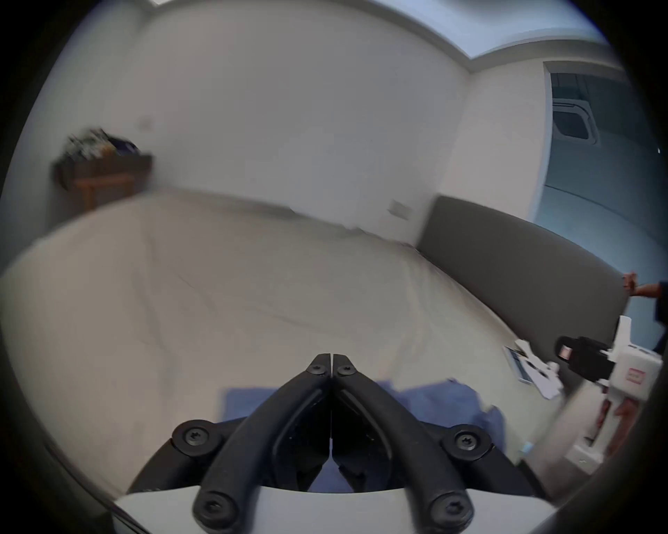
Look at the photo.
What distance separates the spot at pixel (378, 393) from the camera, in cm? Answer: approximately 6.8 centimeters
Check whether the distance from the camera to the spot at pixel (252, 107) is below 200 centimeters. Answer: yes
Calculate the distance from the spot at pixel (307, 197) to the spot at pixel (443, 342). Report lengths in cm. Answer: approximately 120.9 centimeters
